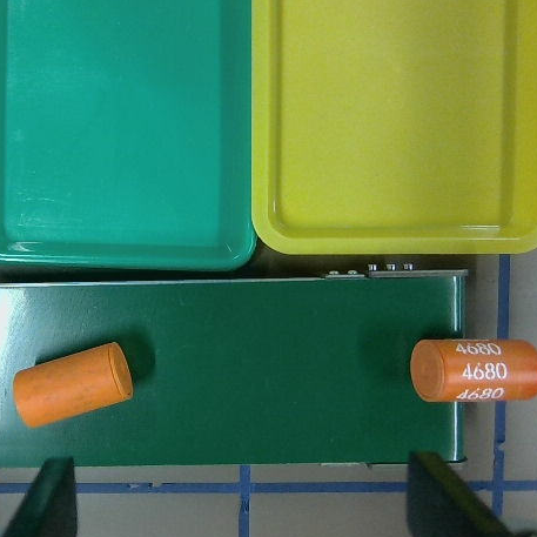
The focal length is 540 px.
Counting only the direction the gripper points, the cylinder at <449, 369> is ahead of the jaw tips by 25 centimetres.
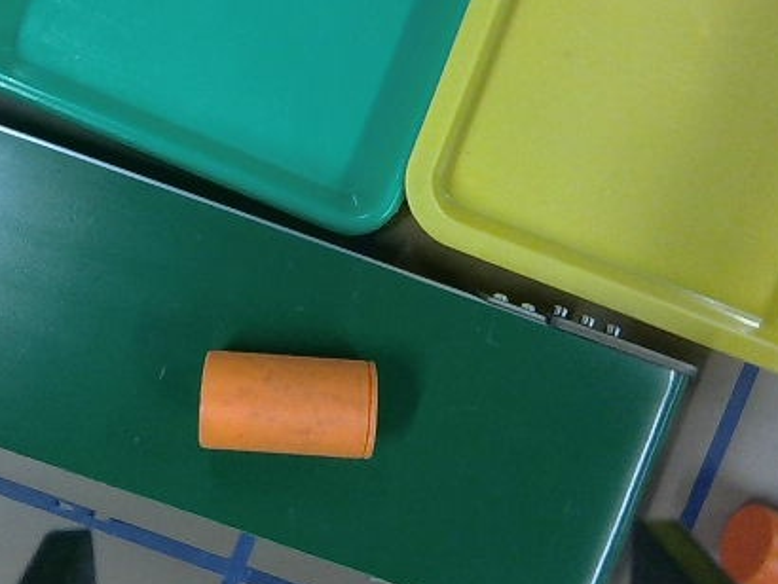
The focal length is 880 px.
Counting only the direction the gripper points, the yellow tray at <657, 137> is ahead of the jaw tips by 35 centimetres.
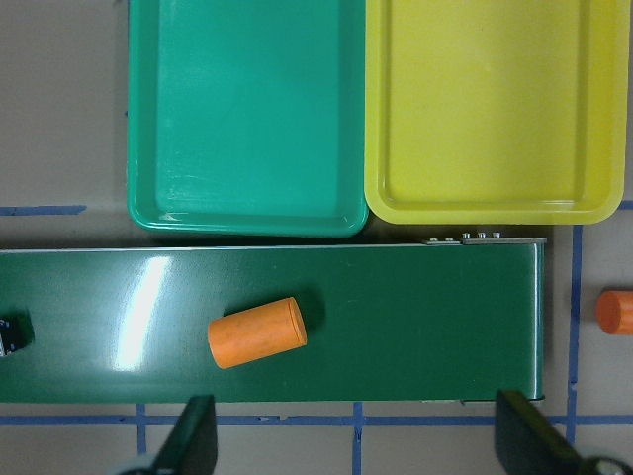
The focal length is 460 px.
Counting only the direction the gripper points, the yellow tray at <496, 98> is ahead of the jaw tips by 35 centimetres.
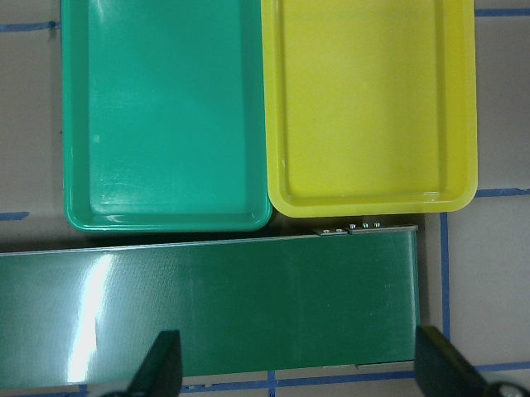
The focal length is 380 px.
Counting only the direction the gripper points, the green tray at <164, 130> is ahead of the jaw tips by 34 centimetres.
